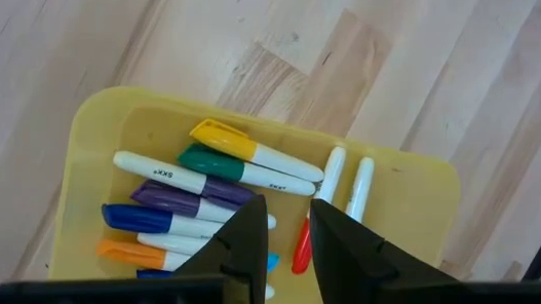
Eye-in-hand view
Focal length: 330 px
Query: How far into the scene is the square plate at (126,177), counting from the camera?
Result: I'd need a view that shows the square plate, and this one doesn't.
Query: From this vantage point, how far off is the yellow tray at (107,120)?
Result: about 0.180 m
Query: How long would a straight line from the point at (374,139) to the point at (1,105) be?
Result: about 0.219 m
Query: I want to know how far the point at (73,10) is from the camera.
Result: about 0.166 m
